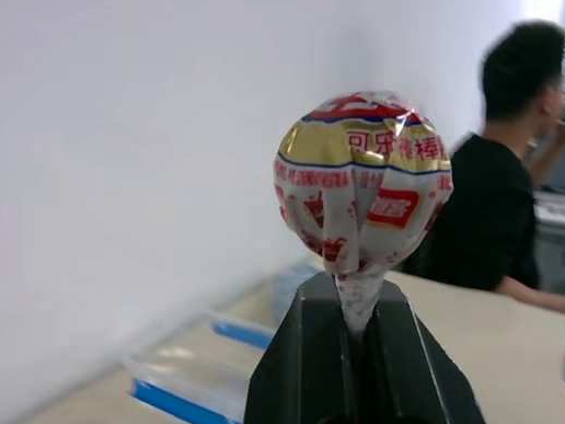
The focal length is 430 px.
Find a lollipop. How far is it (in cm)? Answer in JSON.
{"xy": [362, 181], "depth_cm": 6.7}
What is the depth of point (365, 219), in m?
0.068
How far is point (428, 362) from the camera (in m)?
0.066
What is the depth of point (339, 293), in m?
0.073
